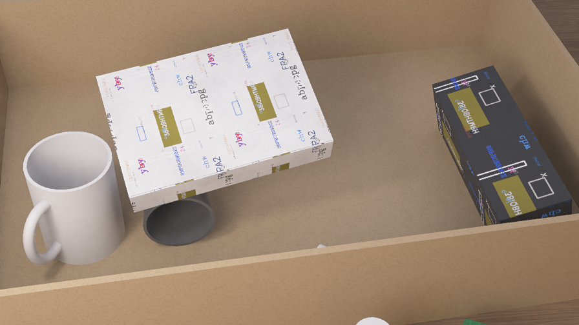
The mug located at column 76, row 211 and the point at column 356, row 146: distance? I need it in m. Round it.
Answer: 0.32m
The box located at column 497, row 151 and the book located at column 213, row 118: distance? I need it in m. Round it.
Answer: 0.28m
The point at column 380, row 46 and the point at column 63, row 247: distance? I need it in m. Round it.
Answer: 0.47m
